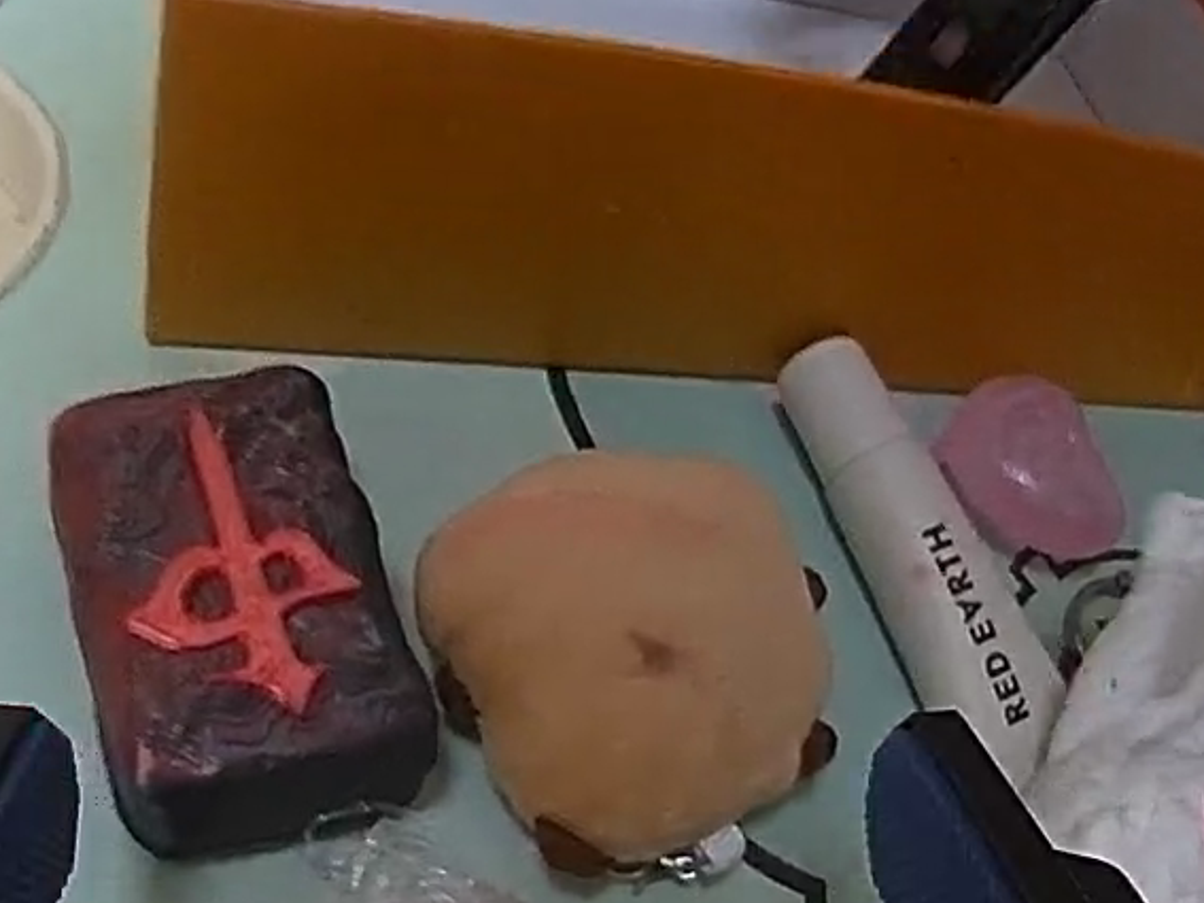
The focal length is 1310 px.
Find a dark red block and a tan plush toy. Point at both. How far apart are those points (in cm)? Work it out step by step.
Dark red block: pixel (264, 697), depth: about 14.1 cm
Tan plush toy: pixel (618, 612), depth: about 15.3 cm
Offset in the image plane: about 4.1 cm
Depth offset = 15.3 - 14.1 = 1.2 cm
Total distance = sqrt(offset in the image plane^2 + depth offset^2) = sqrt(4.1^2 + 1.2^2) = 4.3 cm
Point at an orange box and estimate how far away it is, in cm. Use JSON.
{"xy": [606, 160], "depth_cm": 18.3}
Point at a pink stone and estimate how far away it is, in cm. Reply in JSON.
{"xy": [1020, 457], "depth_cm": 21.3}
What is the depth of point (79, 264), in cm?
21.1
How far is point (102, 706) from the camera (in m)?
0.143
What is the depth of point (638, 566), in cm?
15.7
